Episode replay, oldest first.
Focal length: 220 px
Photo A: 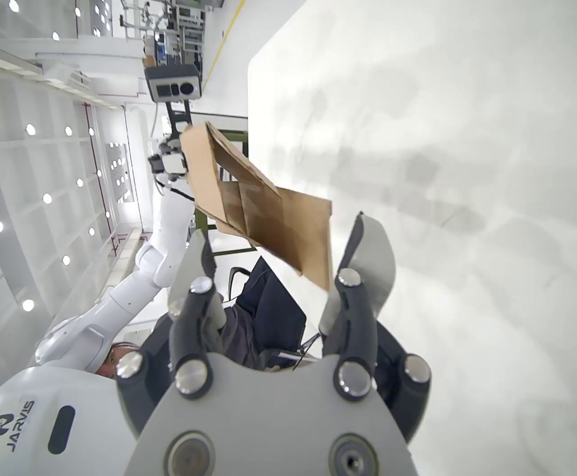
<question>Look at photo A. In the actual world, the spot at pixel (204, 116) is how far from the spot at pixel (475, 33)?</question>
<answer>172 cm.</answer>
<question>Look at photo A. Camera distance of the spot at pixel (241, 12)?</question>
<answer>237 cm.</answer>
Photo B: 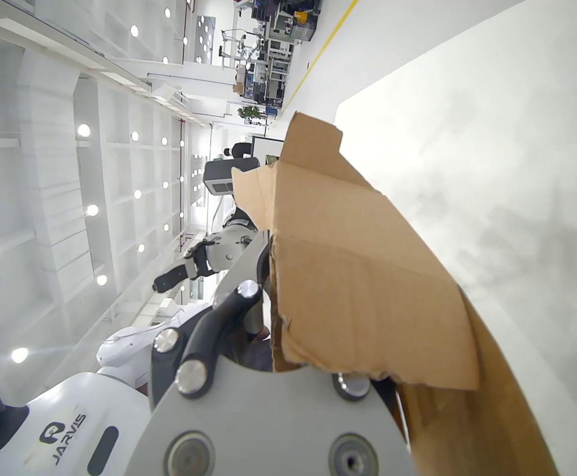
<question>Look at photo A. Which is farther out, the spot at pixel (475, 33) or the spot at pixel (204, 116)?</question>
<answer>The spot at pixel (204, 116).</answer>
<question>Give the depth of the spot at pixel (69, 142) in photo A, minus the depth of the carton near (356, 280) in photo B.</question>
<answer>500 cm.</answer>
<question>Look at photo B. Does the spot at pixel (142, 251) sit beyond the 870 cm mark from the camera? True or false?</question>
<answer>False.</answer>
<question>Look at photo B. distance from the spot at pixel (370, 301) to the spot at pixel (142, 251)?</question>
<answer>695 cm.</answer>
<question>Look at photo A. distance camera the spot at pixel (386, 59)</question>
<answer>23 cm.</answer>
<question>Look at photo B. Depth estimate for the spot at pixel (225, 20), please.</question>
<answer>537 cm.</answer>
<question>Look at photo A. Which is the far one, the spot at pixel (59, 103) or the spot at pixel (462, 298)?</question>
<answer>The spot at pixel (59, 103).</answer>
